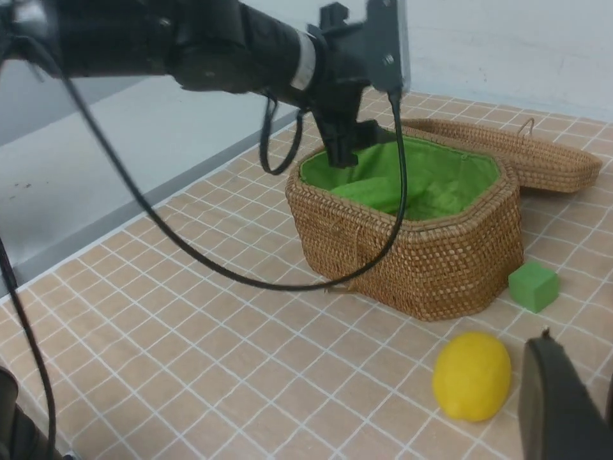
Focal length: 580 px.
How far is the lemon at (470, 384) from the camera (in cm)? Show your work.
Actual size ≈ 7.7 cm
Edge pixels: (464, 420), (479, 332)
Apparent size = √((479 - 464)² + (420 - 332)²) = 89 px
Depth = focal length × actual size / apparent size = 580 × 7.7 / 89 = 50.2 cm
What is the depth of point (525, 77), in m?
0.964
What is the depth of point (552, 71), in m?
0.925
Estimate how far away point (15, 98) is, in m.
1.368
